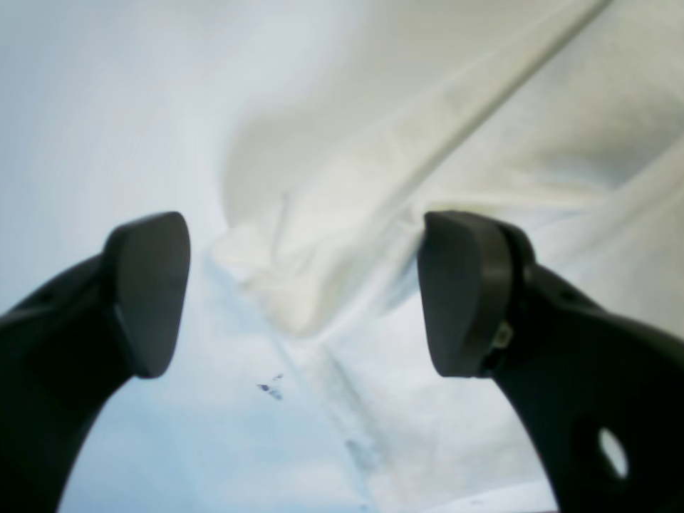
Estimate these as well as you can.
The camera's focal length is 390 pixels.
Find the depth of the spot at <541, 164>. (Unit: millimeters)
142 mm
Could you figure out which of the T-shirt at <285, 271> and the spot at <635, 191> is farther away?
The T-shirt at <285, 271>
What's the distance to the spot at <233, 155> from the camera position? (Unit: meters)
0.169 m
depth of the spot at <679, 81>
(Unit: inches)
5.0 in
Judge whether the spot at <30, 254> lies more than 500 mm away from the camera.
Nope
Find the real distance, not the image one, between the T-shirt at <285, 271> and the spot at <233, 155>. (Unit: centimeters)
5.7 cm
